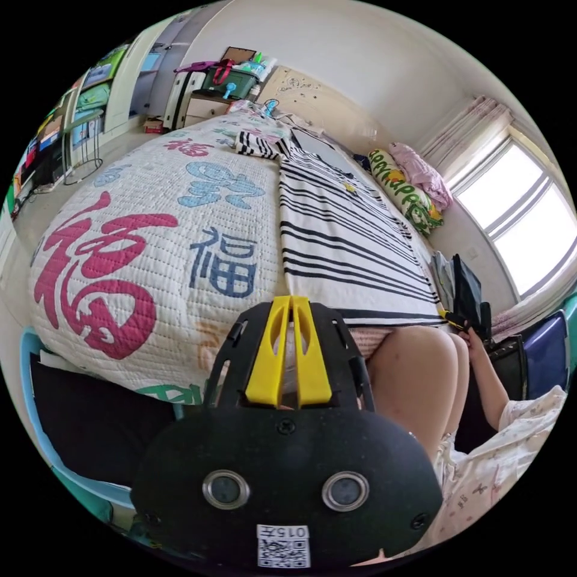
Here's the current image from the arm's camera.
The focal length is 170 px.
Question: which one is more distant point [365, 169] or point [238, 397]
Options: point [238, 397] | point [365, 169]
Answer: point [365, 169]

Question: Point [424, 266] closer than point [187, 394]?
Options: Yes | No
Answer: No

Question: How far away does point [256, 418] sit from the point where this was shot?
Options: 5 centimetres | 14 centimetres | 3 centimetres | 8 centimetres
Answer: 5 centimetres

Question: How far off is point [436, 331] from whoever took this picture?
Options: 22 centimetres | 42 centimetres | 82 centimetres | 11 centimetres
Answer: 22 centimetres

Question: i need the depth for point [231, 212]
Options: 23 centimetres | 12 centimetres
Answer: 23 centimetres

Question: Estimate the distance that separates point [187, 394] and point [256, 418].
Options: 22 centimetres | 36 centimetres | 13 centimetres | 8 centimetres
Answer: 22 centimetres

